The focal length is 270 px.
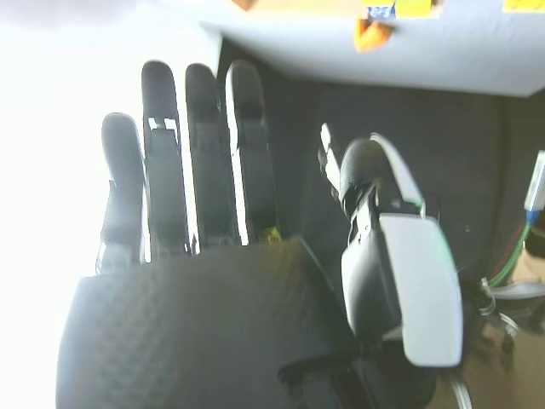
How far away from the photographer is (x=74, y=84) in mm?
404

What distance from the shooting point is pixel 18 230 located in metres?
0.402

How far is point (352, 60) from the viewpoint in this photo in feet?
1.865

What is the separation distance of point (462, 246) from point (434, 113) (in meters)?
0.431

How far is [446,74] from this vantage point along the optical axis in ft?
1.802

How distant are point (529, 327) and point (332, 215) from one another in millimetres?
562

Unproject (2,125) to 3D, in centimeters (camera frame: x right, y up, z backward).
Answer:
(-38.4, 12.2, -35.9)

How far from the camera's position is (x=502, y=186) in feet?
2.620

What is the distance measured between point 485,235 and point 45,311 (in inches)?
45.12

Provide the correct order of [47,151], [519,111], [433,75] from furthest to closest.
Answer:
1. [519,111]
2. [433,75]
3. [47,151]

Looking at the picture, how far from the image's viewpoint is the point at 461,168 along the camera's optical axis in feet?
2.633

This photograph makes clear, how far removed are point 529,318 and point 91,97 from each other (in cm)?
80.4

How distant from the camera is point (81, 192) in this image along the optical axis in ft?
1.475

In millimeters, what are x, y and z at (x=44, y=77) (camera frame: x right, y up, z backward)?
(-338, 198, -376)

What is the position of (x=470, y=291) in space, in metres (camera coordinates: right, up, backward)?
(0.343, -0.140, -0.463)

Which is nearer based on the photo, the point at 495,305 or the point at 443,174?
the point at 495,305

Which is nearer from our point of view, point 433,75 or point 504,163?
point 433,75

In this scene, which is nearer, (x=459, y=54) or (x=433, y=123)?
(x=459, y=54)

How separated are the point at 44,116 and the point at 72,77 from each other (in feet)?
0.241

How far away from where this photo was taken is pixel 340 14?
30.8cm

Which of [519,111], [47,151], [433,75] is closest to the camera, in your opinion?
[47,151]

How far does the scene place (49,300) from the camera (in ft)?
1.493

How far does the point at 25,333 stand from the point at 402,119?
1.008 metres
